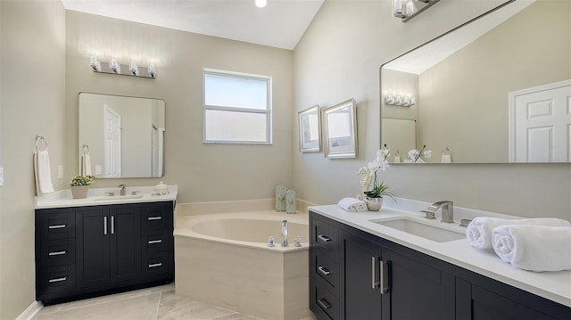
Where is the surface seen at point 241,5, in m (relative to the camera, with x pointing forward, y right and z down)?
(2.88, -0.50, -1.75)

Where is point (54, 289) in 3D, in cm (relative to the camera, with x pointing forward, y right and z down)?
(223, -202, 114)

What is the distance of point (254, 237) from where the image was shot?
313 cm

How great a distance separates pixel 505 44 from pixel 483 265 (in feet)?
3.71

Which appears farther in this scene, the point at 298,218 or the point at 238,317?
the point at 298,218

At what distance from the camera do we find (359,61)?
7.70 ft

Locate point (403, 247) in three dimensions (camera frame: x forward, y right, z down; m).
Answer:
(1.18, 0.55, 0.41)

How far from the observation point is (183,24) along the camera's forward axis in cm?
309

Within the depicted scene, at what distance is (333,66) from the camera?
108 inches

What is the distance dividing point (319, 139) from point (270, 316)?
186 centimetres

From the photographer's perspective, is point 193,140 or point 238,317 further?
point 193,140

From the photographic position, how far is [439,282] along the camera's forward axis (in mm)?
1006

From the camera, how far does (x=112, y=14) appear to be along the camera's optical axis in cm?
286

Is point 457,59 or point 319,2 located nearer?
point 457,59

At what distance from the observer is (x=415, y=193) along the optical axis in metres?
1.83

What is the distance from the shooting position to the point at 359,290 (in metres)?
1.49

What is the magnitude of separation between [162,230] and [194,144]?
1134mm

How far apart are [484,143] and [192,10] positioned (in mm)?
3066

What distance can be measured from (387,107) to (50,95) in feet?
10.0

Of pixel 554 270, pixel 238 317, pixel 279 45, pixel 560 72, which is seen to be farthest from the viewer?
pixel 279 45

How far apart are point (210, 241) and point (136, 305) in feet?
2.75

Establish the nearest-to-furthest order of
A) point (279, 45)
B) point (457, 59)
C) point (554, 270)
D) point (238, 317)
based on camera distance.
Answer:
point (554, 270) → point (457, 59) → point (238, 317) → point (279, 45)

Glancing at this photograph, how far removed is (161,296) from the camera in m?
2.40
